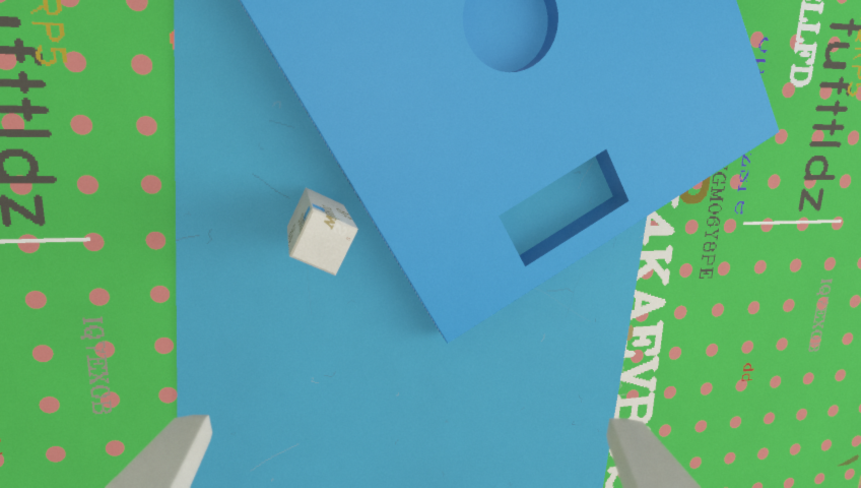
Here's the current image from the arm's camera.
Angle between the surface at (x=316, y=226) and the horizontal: 0 degrees
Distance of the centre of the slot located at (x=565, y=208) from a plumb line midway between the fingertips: 0.108 meters
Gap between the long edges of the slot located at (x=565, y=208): 0.028 meters
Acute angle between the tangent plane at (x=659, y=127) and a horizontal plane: 0 degrees
